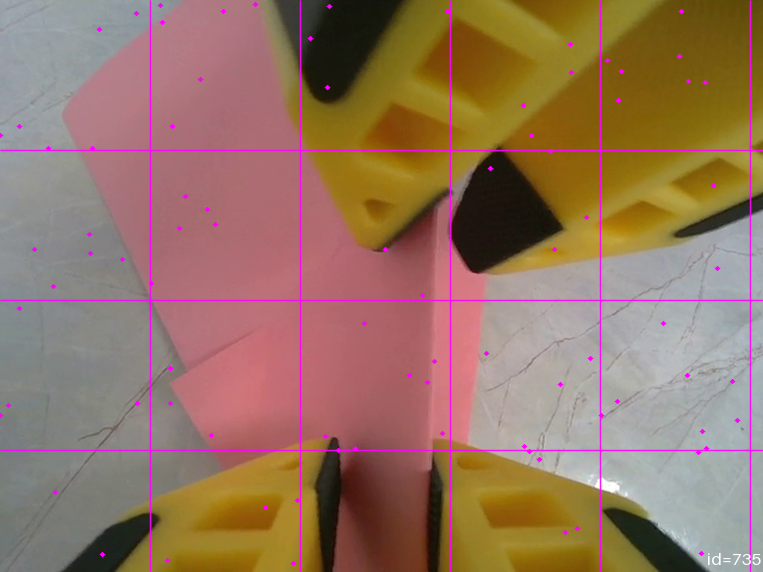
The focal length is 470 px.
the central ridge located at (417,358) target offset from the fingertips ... Right 0.007 metres, up 0.021 metres, forward 0.006 metres
